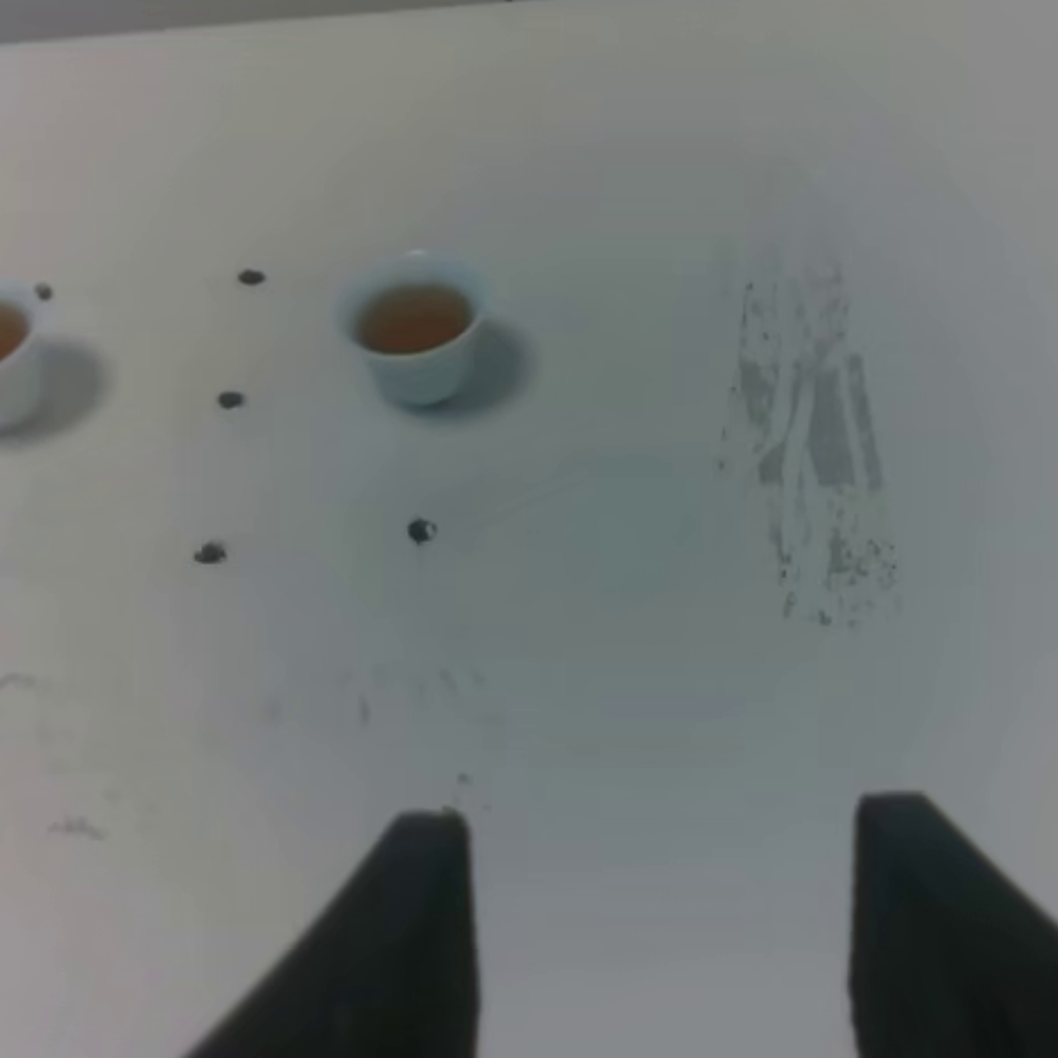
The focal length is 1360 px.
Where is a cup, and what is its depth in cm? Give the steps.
Location: (422, 368)
Opposite edges: (386, 267), (464, 384)
Span in the image = √((464 − 386)² + (384 − 267)²) = 141 px
Actual span ≈ 5.1 cm
Distance from the camera = focal length × actual span / span in the image = 1360 × 5.1 / 141 = 49.2 cm
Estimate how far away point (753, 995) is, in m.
0.355
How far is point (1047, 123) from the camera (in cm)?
59.1
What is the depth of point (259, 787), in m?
0.409
